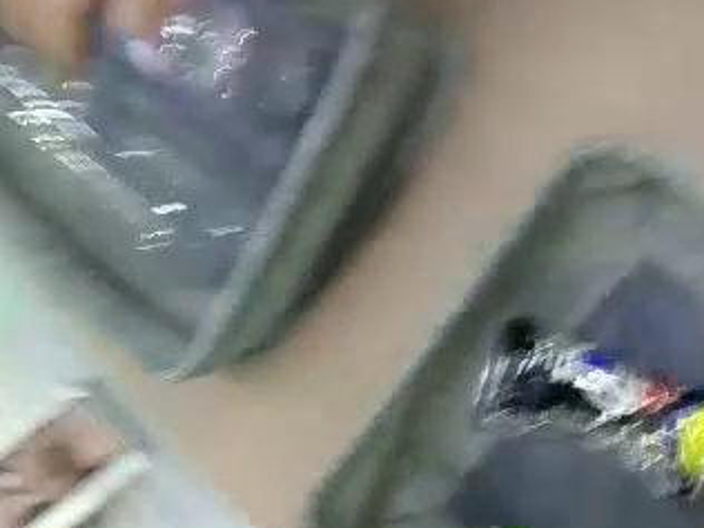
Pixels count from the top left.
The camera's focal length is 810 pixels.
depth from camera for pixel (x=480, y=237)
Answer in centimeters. I'd say 40 centimeters.
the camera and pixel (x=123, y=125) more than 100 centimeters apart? Nope
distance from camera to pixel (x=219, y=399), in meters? I'd say 0.46 meters.
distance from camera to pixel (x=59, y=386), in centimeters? About 70 centimeters from the camera.
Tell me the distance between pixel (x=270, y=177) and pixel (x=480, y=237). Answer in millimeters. Straight line: 126 millimeters.
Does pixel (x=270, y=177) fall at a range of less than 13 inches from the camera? Nope
